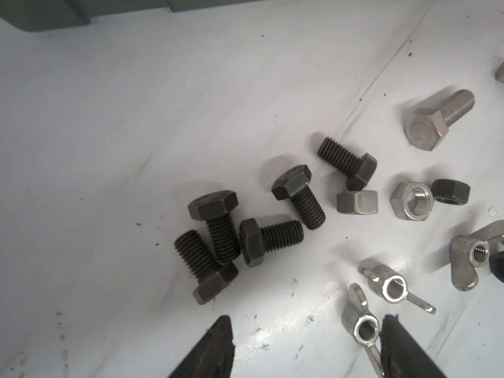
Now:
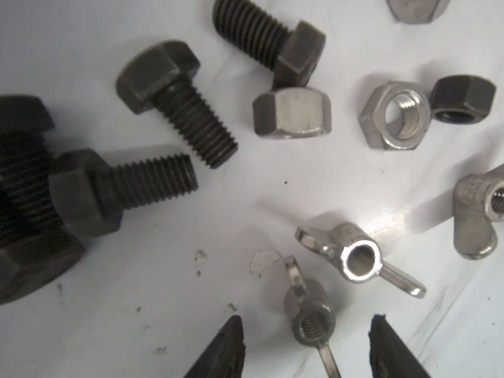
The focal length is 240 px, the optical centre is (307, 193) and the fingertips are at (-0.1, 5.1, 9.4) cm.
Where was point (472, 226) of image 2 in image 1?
[462, 269]
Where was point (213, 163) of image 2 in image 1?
[313, 227]
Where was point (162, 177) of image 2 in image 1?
[286, 234]
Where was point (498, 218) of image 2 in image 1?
[478, 264]
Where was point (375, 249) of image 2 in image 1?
[403, 282]
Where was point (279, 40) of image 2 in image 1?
[353, 164]
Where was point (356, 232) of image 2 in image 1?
[391, 270]
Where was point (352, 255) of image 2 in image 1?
[390, 285]
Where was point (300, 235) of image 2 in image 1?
[362, 270]
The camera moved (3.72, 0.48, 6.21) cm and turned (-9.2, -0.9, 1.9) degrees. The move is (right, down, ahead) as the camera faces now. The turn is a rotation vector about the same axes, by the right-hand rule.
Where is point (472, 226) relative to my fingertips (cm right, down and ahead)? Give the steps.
Same point in image 1: (462, 269)
Lens distortion: small
Without the rotation = (462, 269) rotated by (9.2, 0.9, -1.9) degrees = (464, 224)
Shift in x = 464 − 472 = -8 px, too small to triangulate
Estimated depth ≈ 10.2 cm
Right of the camera = (x − centre x) × depth / focal length = (472 − 307) × 10.2 / 240 = 7.0 cm
Down from the camera = (y − centre y) × depth / focal length = (226 − 193) × 10.2 / 240 = 1.4 cm
From the fingertips = (right, down, depth) − fingertips = (7.0, 1.4, 10.2) − (-0.1, 5.1, 9.4) = (7.1, -3.7, 0.8) cm
Between the fingers? no
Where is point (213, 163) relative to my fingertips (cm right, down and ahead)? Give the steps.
Same point in image 1: (313, 227)
Lens distortion: small
Without the rotation = (313, 227) rotated by (9.2, 0.9, -1.9) degrees = (317, 188)
Shift in x = 317 − 213 = 104 px
Pixels from centre = 317 − 307 = 10 px
Depth = (focal length × move right − pixels from centre × move ahead) / shift = (240 × 3.72 − 10 × 6.21) / 104 = (892.8 − 62.1) / 104 = 830.7 / 104 = 8.0 cm
Right of the camera = (x − centre x) × depth / focal length = (213 − 307) × 8.0 / 240 = -3.1 cm
Down from the camera = (y − centre y) × depth / focal length = (163 − 193) × 8.0 / 240 = -1.0 cm
From the fingertips = (right, down, depth) − fingertips = (-3.1, -1.0, 8.0) − (-0.1, 5.1, 9.4) = (-3.0, -6.1, -1.4) cm
Between the fingers? no
